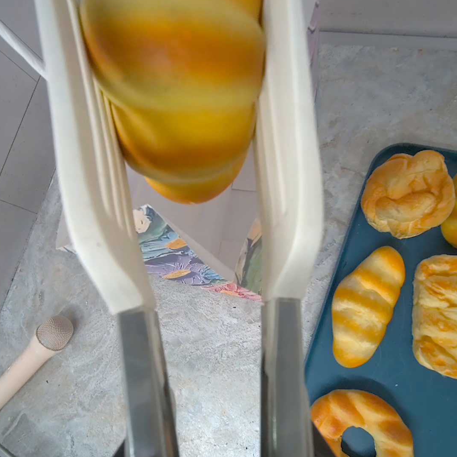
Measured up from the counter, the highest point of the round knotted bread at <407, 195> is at 5.5 cm.
